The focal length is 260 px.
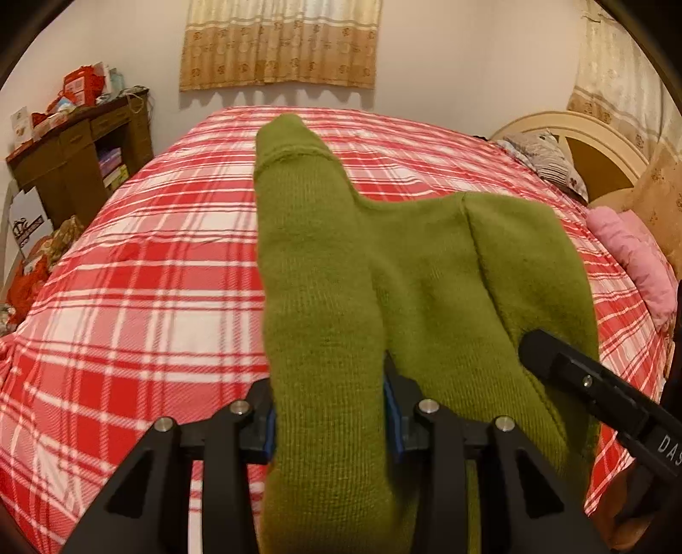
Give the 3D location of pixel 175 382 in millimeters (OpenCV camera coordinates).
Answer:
(-115, 67, 157)

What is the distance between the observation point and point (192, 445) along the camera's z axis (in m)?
0.060

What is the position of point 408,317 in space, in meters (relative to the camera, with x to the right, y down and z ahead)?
(0.039, 0.013, 0.130)

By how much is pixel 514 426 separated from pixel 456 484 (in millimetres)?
32

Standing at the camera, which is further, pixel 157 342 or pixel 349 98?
pixel 349 98

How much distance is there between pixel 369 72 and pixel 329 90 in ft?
1.149

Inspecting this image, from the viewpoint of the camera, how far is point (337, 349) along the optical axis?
0.280 feet

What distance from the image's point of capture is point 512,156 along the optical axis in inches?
41.60

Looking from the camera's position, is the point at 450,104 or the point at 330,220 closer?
the point at 330,220

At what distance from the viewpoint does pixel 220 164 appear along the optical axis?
1.390 feet

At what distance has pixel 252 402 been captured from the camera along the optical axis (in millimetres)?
80

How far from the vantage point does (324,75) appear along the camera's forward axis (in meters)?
1.455

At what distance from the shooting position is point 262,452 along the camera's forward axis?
0.063m

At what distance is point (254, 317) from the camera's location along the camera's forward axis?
208 mm

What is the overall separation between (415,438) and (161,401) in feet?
0.562

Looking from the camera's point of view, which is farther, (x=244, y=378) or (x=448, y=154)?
(x=448, y=154)

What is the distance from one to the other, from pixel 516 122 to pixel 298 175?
6.794ft

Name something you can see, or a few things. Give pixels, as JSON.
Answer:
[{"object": "brown wooden desk", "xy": [81, 144]}, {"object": "cream headboard", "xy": [597, 144]}, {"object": "pink blanket", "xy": [635, 255]}, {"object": "olive-green knit sweater", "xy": [426, 277]}, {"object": "curtain", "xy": [281, 43]}]
